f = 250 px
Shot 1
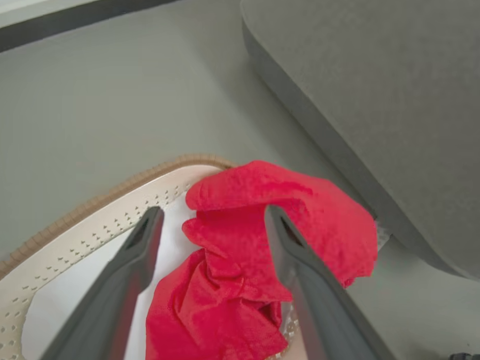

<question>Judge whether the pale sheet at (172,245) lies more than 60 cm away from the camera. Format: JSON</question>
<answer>{"estimate": false}</answer>
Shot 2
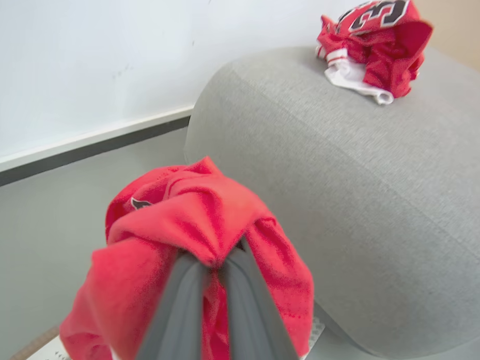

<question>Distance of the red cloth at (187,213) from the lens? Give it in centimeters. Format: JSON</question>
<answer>{"estimate_cm": 8}</answer>
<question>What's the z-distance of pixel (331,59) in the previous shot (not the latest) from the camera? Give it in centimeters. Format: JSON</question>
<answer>{"estimate_cm": 33}</answer>
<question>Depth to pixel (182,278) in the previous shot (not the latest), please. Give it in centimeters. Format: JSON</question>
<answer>{"estimate_cm": 25}</answer>
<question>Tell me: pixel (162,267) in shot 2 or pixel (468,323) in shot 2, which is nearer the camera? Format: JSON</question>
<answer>{"estimate": "pixel (162,267) in shot 2"}</answer>
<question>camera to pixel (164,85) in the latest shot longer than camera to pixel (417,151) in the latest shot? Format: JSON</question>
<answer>{"estimate": true}</answer>
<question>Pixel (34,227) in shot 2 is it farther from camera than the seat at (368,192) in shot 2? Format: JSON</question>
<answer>{"estimate": true}</answer>
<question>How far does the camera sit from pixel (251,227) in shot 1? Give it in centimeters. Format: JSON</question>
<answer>{"estimate_cm": 24}</answer>
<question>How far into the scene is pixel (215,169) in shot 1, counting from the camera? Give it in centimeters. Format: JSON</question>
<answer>{"estimate_cm": 27}</answer>
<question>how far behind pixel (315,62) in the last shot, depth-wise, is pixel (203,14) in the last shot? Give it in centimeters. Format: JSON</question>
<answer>{"estimate_cm": 13}</answer>
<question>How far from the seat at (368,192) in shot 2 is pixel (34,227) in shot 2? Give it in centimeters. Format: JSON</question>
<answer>{"estimate_cm": 59}</answer>
